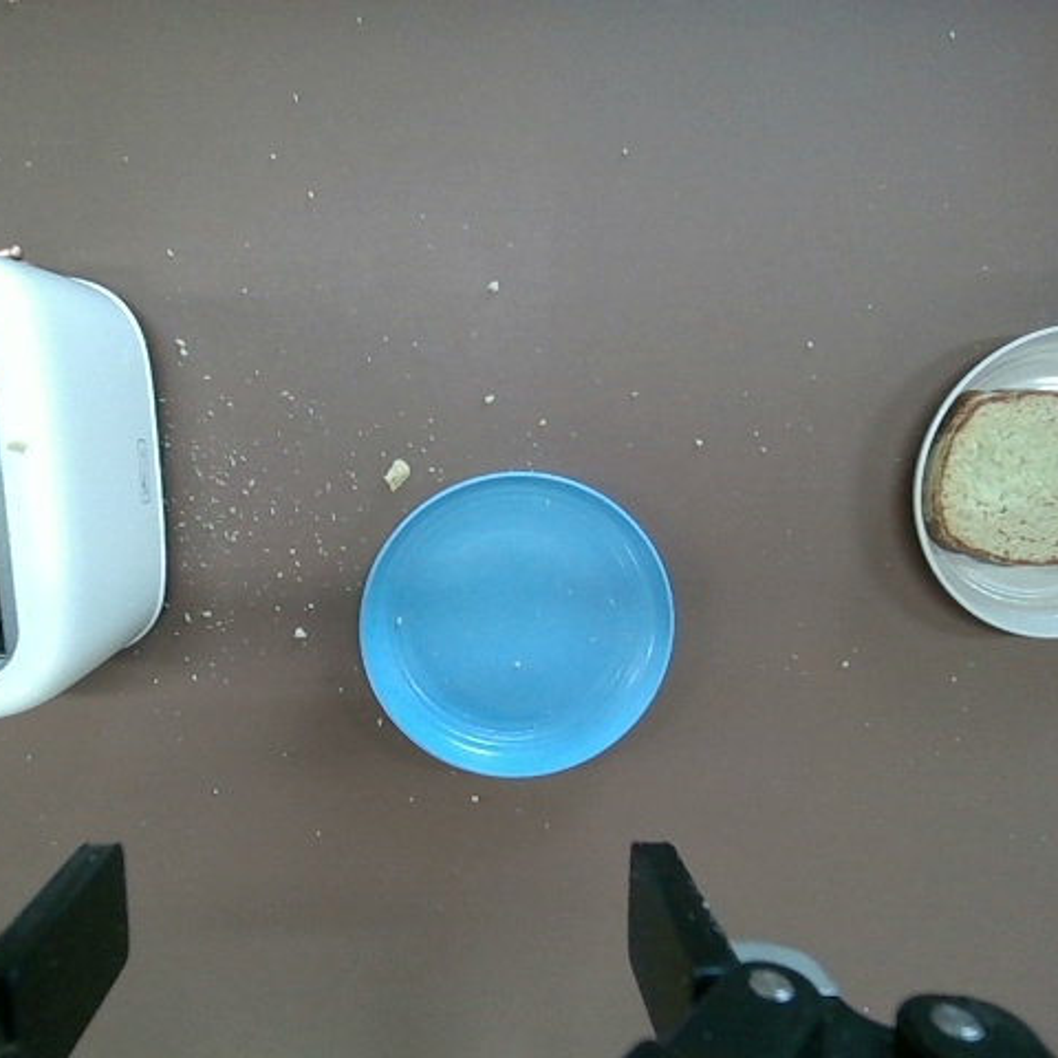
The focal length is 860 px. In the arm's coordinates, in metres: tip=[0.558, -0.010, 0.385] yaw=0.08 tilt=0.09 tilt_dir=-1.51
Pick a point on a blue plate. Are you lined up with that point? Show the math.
Blue plate: at (519, 596)
Where the gripper would land: (419, 532)
Gap right in the image ≈ 0.063 m
Gap up in the image ≈ -0.044 m
Image right, in the arm's axes = (cos(yaw), sin(yaw)) = (cos(0.08), sin(0.08)) = (0.997, 0.080)
Image up, in the arm's axes = (-sin(yaw), cos(yaw)) = (-0.080, 0.997)
Move = gap right × image right + gap up × image up = 0.063 × (0.997, 0.080) + (-0.044) × (-0.080, 0.997) = (0.066, -0.039) m
New position = tip + move = (0.558, -0.010) + (0.066, -0.039) = (0.624, -0.049) m
Length of the move = √(0.066² + (-0.039)²) = 0.077 m
Lined up (within 0.02 m)? 0.077 ≥ 0.02, so no
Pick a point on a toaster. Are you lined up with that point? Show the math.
Toaster: at (3, 373)
Where the gripper would land: (419, 532)
Gap right in the image ≈ -0.179 m
Gap up in the image ≈ 0.100 m
Image right, in the arm's axes = (cos(yaw), sin(yaw)) = (cos(0.08), sin(0.08)) = (0.997, 0.080)
Image up, in the arm's axes = (-sin(yaw), cos(yaw)) = (-0.080, 0.997)
Move = gap right × image right + gap up × image up = -0.179 × (0.997, 0.080) + 0.100 × (-0.080, 0.997) = (-0.186, 0.085) m
New position = tip + move = (0.558, -0.010) + (-0.186, 0.085) = (0.372, 0.075) m
Length of the move = √((-0.186)² + 0.085²) = 0.205 m
Lined up (within 0.02 m)? 0.205 ≥ 0.02, so no
